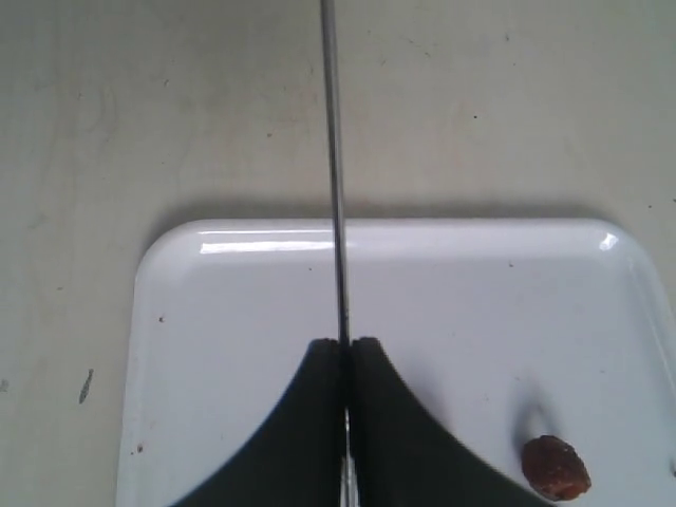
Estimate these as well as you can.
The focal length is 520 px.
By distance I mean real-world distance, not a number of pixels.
How long would a straight line from point (164, 416) to point (338, 280) be?
9.7 cm
Tell me the depth offset from point (48, 481) to point (670, 435).
4.2 cm
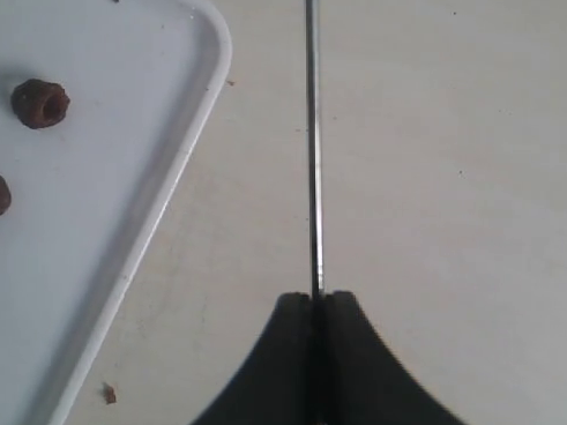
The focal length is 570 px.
How long would a straight line from point (36, 342) to point (58, 345) be?
1.1 cm
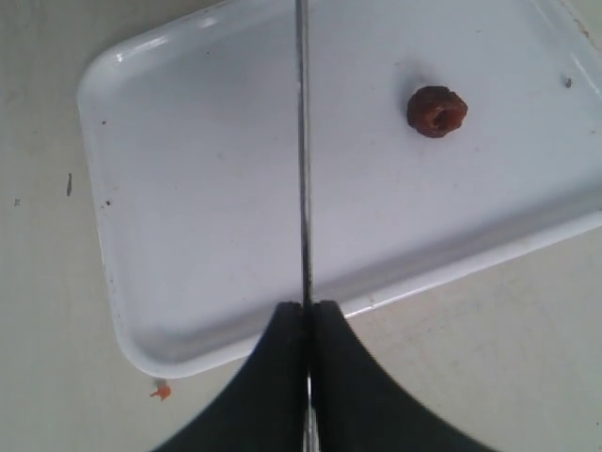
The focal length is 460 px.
How long would a straight line from point (577, 283) to point (15, 292) be?
27.0 cm
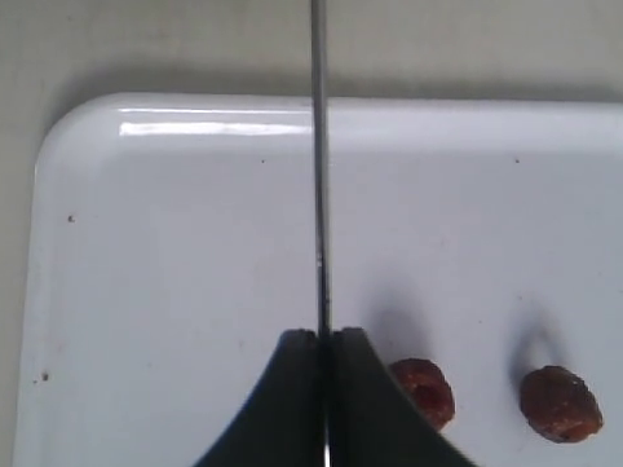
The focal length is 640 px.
How long would a straight line from point (272, 413) to point (468, 440) be?
16.0 cm
